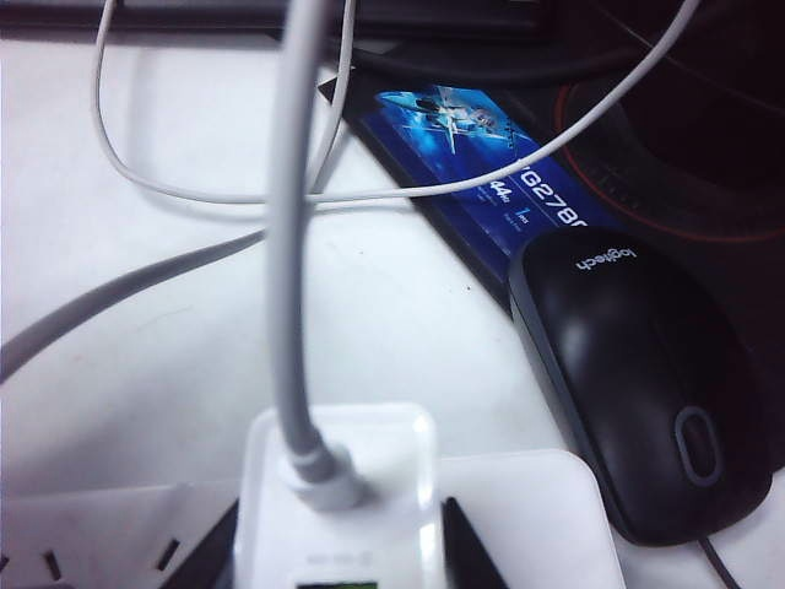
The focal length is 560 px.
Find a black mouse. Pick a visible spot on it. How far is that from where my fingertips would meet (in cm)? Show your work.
Where the fingertips would meet: pixel (347, 509), depth ≈ 9.6 cm
Black mouse: pixel (647, 367), depth ≈ 15.1 cm
Forward = object depth - fingertip depth = 15.1 - 9.6 = 5.5 cm
Right of the fingertips ≈ 7.6 cm
Down from the fingertips ≈ -1.7 cm
Straight-line distance = √(forward² + right² + down²) = √(5.5² + 7.6² + (-1.7)²) = 9.5 cm
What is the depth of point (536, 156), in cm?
20.4
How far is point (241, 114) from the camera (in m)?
0.23
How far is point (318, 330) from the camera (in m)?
0.19
